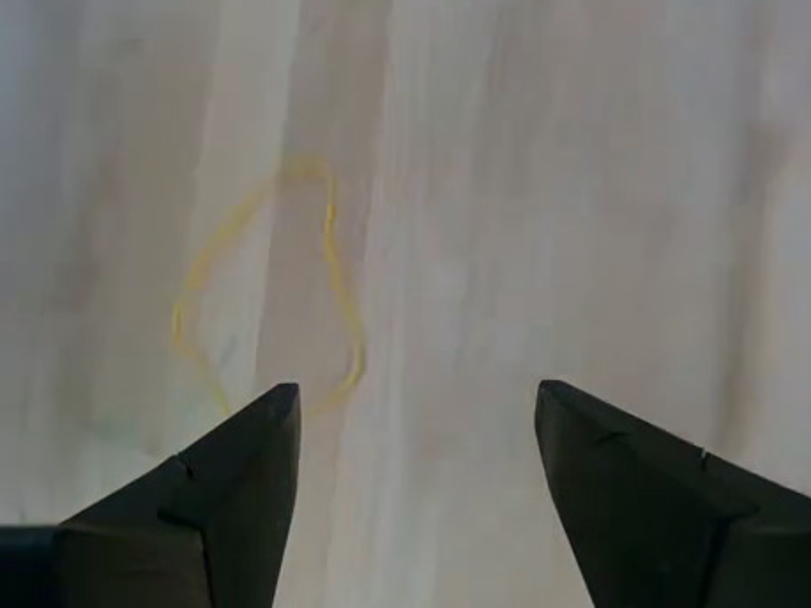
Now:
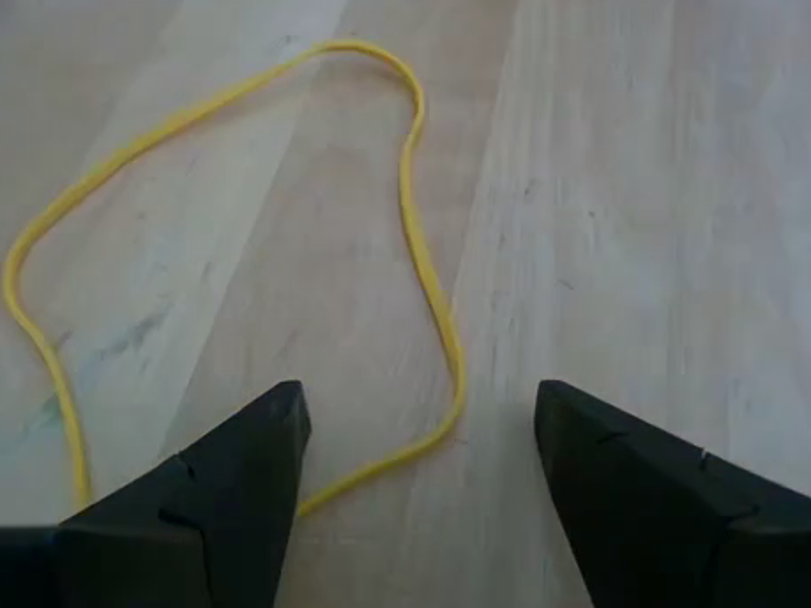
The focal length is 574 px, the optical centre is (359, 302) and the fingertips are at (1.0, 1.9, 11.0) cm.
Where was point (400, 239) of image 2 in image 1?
[329, 283]
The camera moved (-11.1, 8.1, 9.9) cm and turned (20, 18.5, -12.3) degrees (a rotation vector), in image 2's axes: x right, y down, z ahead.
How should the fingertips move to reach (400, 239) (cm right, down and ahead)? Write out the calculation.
Same point in image 1: (329, 283)
Lens distortion: small
With the camera's turn undone = (329, 283) rotated by (-20, -18.5, 12.3) degrees = (108, 467)
Parallax in x = 108 - 400 = -292 px
Pixels from centre = 108 - 359 = -251 px
Depth = (focal length · move right - pixels from centre · move ahead) / parallax = (574 · (-11.1) - (-251) · 9.9) / (-292) = (-6371.4 - (-2484.9)) / (-292) = -3886.5 / (-292) = 13.3 cm
Right of the camera = (x - centre x) · depth / focal length = (400 - 359) · 13.3 / 574 = 1.0 cm
Down from the camera = (y - centre y) · depth / focal length = (239 - 302) · 13.3 / 574 = -1.5 cm
Offset = (right, down, depth) - fingertips = (1.0, -1.5, 13.3) - (1.0, 1.9, 11.0) = (0.0, -3.4, 2.3) cm
Is that point where the fingertips would close? no
